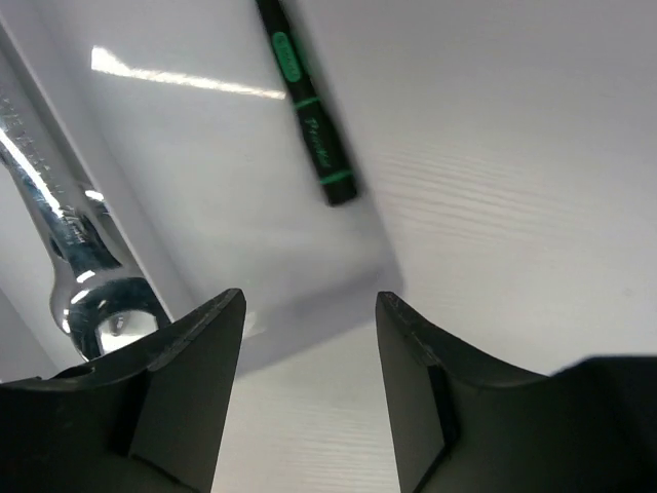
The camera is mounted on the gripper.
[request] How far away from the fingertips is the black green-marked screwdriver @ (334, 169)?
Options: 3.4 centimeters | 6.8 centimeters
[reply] 6.8 centimeters
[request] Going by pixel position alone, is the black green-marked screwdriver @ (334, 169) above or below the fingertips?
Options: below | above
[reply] above
